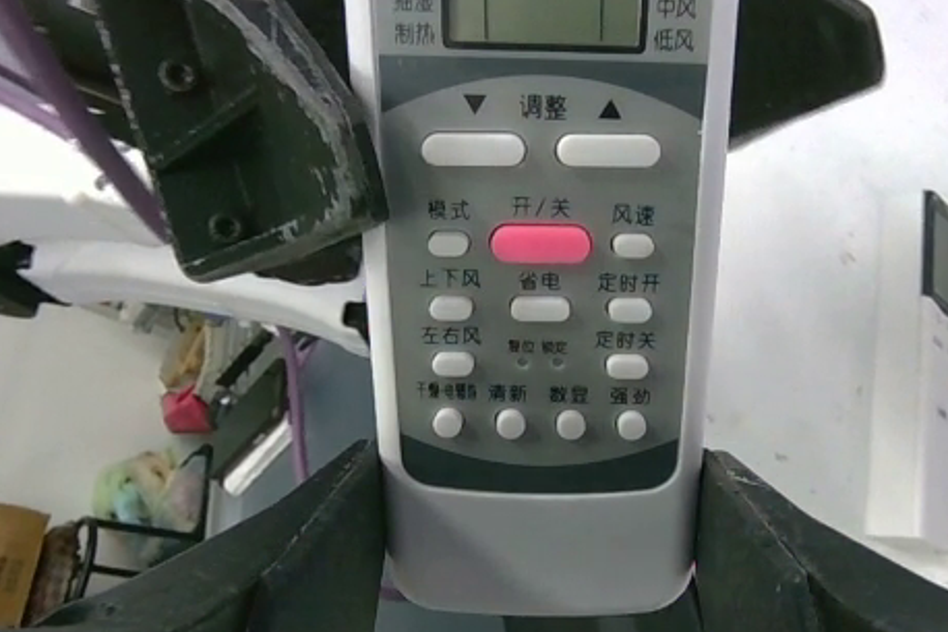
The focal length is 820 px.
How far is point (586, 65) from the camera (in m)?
0.111
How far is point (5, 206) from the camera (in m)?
0.366
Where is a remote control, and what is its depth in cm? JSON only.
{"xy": [541, 17], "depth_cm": 10.8}
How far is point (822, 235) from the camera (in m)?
0.419
